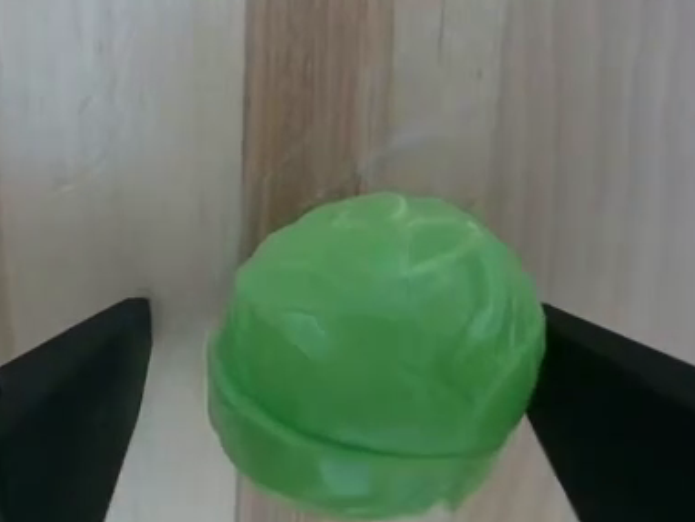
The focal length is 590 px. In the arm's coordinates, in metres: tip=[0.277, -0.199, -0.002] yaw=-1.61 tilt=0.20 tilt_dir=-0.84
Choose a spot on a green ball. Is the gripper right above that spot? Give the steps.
Green ball: pixel (374, 356)
Where the gripper would land: (333, 329)
Offset right in the image ~ -0.002 m
Offset up in the image ~ 0.010 m (measured parallel to the ground, though from here the point appears below the landing spot)
Image right, in the arm's axes = (cos(yaw), sin(yaw)) = (cos(-1.61), sin(-1.61)) = (-0.039, -0.999)
Image up, in the arm's axes = (-sin(yaw), cos(yaw)) = (0.999, -0.039)
Move = offset right * image right + offset up * image up = -0.002 * (-0.039, -0.999) + 0.010 * (0.999, -0.039) = (0.010, 0.002) m
Goal = tip + move = (0.277, -0.199) + (0.010, 0.002) = (0.287, -0.197) m
Length of the move = sqrt(0.010**2 + 0.002**2) = 0.010 m
Lined up (within 0.02 m)? 0.010 < 0.02, so yes
